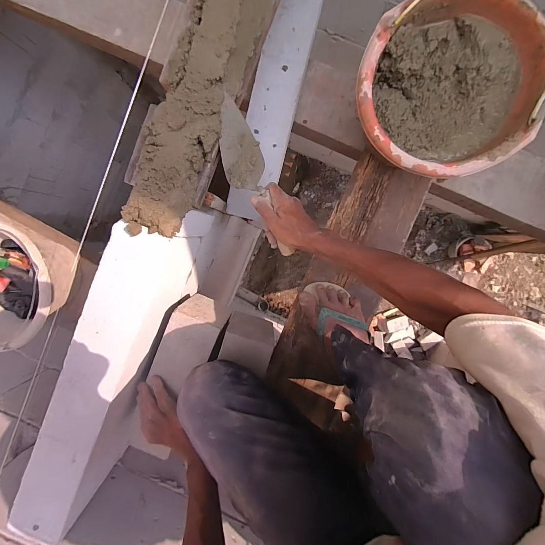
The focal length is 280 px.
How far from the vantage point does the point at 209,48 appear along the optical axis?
1.265 feet

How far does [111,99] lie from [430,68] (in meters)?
1.979

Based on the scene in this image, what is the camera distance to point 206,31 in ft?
1.257

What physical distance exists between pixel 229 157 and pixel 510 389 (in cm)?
44.4

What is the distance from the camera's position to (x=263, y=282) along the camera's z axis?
8.079ft

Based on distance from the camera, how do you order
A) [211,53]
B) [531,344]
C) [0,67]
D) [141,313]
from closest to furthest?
[531,344]
[211,53]
[141,313]
[0,67]

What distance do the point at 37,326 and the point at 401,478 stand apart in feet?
2.154

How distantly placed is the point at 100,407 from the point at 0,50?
172.6cm

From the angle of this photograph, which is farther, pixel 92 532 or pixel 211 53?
pixel 92 532

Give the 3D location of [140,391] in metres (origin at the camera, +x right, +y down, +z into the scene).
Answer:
(-0.250, 0.221, 0.536)

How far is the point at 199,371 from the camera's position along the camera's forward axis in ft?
1.464

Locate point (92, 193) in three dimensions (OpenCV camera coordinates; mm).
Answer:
(-1322, -589, 1956)

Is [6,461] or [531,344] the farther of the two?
[6,461]

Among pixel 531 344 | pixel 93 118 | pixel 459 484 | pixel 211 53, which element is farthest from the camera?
pixel 93 118

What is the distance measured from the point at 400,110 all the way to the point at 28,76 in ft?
6.116

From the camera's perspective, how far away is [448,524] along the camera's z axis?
179mm

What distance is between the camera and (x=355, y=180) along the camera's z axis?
611 mm

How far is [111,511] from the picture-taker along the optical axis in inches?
23.89

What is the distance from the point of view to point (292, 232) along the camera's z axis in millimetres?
450

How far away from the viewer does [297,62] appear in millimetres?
550

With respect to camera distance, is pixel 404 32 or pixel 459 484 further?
pixel 404 32

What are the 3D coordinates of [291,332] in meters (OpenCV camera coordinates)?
(0.044, 0.137, 0.664)

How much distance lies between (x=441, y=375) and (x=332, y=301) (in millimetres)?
387
